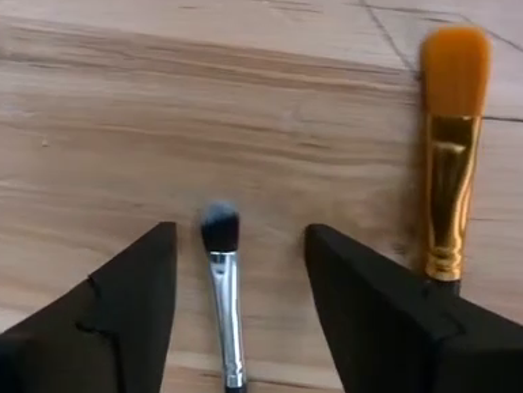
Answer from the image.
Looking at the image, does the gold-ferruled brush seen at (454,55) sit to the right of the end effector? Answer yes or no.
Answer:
yes
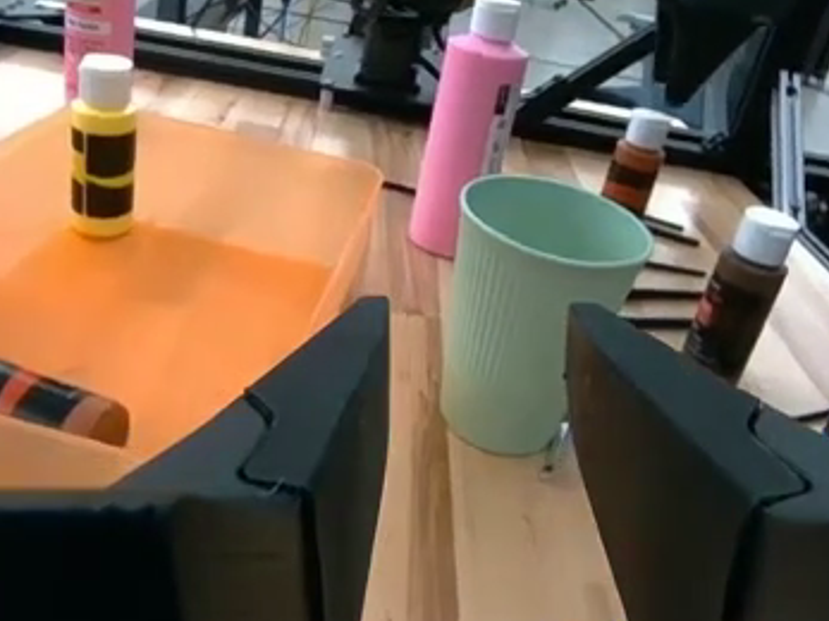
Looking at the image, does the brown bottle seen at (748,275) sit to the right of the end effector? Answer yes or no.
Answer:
yes
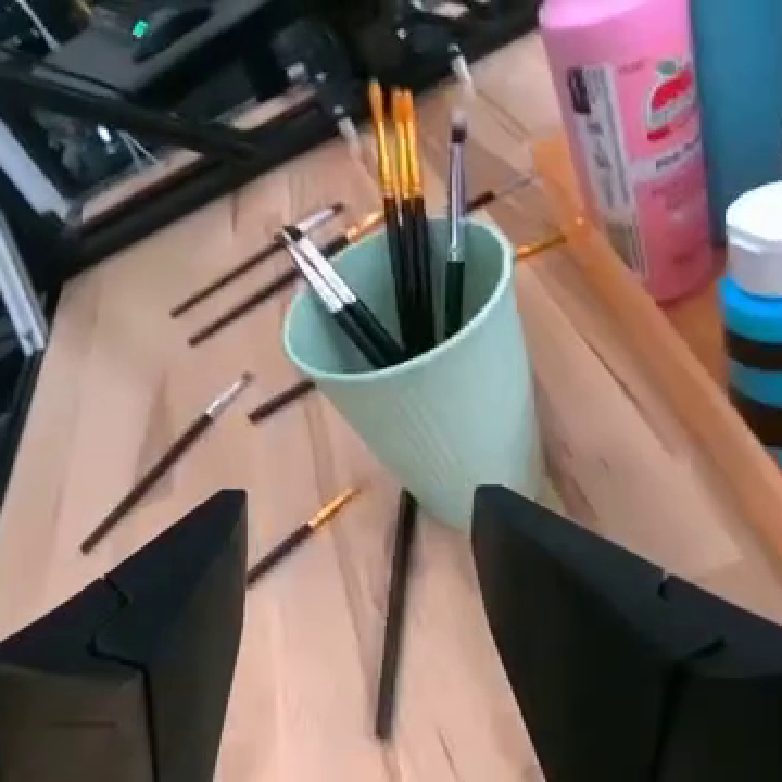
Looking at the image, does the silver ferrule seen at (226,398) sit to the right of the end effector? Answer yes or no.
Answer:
no
